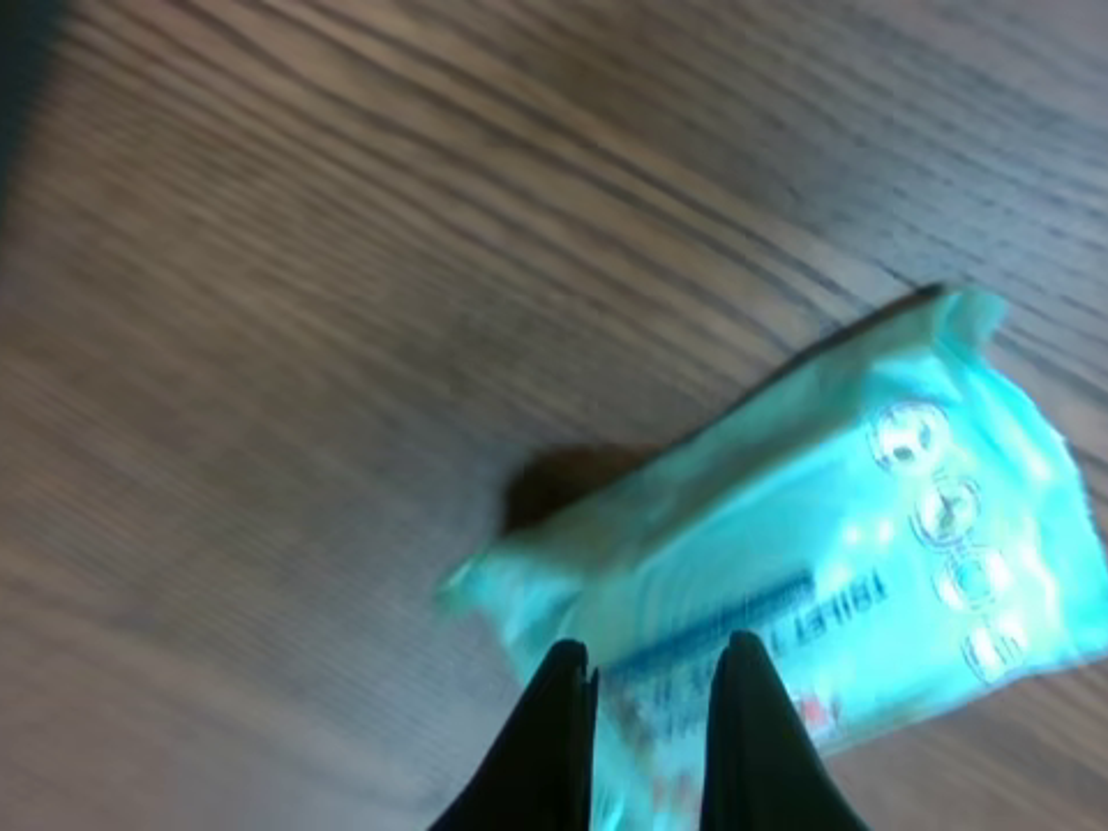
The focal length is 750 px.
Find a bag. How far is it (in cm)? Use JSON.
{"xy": [862, 527], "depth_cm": 13.7}
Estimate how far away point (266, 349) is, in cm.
17.3
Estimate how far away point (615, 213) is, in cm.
15.6
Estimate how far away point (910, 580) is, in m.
0.14
